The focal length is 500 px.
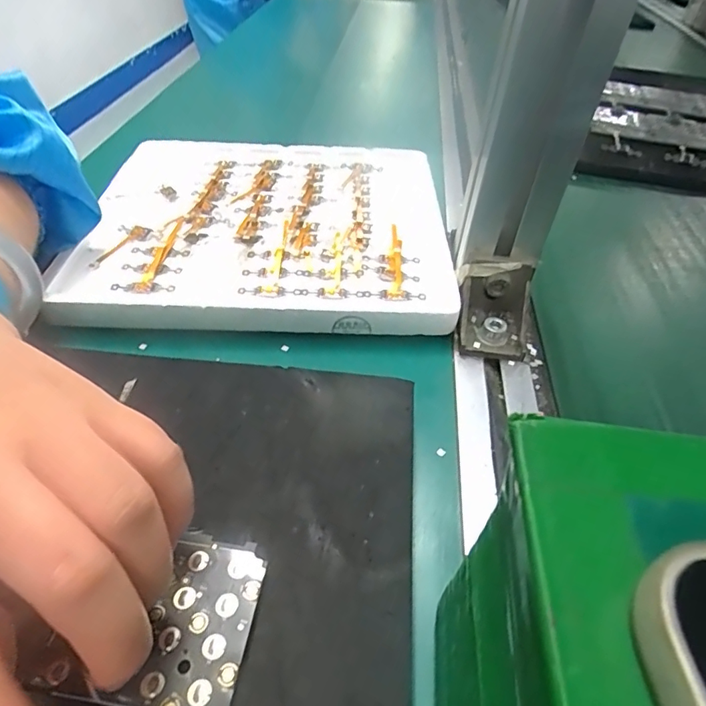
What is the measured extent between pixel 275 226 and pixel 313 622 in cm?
24.2

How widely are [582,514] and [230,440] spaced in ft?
0.46

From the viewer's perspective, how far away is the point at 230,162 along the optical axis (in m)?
0.39

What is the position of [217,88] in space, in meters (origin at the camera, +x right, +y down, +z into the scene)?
(-0.334, -0.652, 1.232)

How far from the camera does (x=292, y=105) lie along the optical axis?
1.19 metres

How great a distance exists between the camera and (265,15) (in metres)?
1.13

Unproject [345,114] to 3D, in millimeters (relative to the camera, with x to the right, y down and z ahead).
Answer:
(-15, -521, 1092)

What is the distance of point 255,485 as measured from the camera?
0.18 metres

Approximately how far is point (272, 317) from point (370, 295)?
0.186 ft

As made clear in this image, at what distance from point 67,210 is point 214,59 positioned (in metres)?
1.13

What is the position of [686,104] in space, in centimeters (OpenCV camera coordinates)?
(29.7, -22.1, 44.5)

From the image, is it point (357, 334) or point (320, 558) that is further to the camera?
point (357, 334)

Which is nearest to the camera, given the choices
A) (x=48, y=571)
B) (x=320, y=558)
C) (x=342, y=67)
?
(x=48, y=571)

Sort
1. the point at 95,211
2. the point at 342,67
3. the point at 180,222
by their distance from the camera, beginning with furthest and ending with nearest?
the point at 342,67 > the point at 180,222 > the point at 95,211

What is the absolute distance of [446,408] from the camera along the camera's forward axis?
0.24 m

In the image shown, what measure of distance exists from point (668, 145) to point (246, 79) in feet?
3.50

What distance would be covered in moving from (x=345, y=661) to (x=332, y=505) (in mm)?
50

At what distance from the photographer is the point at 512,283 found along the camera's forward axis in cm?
26.0

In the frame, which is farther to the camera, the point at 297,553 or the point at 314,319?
the point at 314,319

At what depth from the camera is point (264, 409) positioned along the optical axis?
211 mm

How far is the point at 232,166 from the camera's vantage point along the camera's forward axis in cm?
38.8

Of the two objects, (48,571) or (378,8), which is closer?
(48,571)

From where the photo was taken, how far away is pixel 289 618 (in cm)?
15.0
